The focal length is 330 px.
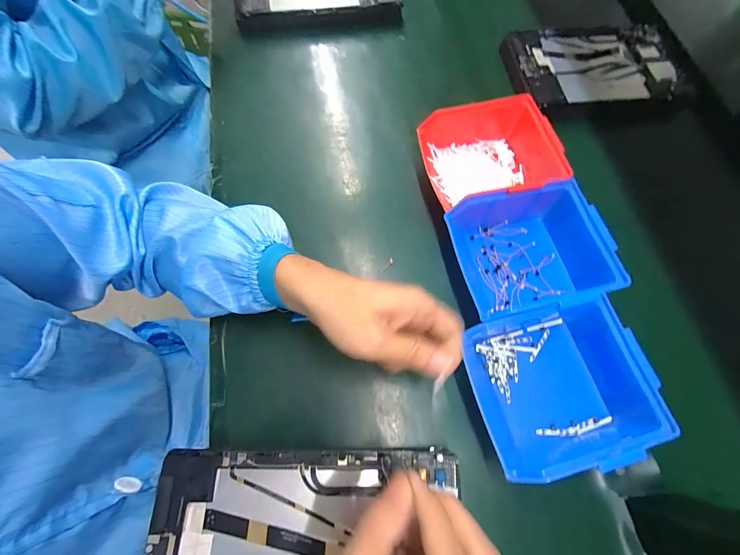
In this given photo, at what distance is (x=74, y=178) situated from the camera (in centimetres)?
29.5

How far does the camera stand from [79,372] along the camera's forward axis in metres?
0.267

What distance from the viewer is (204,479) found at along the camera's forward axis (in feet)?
0.860

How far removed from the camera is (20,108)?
36.5cm

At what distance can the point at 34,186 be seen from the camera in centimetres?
24.6

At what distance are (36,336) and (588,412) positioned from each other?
0.462 m

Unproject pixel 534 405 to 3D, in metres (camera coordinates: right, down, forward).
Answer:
(0.158, 0.124, 0.318)

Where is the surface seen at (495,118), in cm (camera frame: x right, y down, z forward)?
(14.6, -18.5, 38.3)

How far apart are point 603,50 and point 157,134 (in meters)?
0.727

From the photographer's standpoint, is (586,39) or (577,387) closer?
(577,387)

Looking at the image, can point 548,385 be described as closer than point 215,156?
Yes

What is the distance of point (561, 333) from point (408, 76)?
398mm

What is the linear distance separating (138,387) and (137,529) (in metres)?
0.117

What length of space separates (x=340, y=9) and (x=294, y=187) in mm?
303

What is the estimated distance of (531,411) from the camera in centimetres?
31.6

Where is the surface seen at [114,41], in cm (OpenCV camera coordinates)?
(-31.4, -29.0, 40.6)

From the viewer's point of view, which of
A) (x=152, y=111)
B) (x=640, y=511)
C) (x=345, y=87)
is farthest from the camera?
(x=152, y=111)

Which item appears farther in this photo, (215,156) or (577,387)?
(215,156)

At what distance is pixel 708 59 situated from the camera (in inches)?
36.27

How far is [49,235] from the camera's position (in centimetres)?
24.7

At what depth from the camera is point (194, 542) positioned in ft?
0.820

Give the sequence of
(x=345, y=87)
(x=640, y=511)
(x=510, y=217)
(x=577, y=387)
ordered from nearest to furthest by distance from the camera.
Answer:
(x=640, y=511) < (x=577, y=387) < (x=510, y=217) < (x=345, y=87)
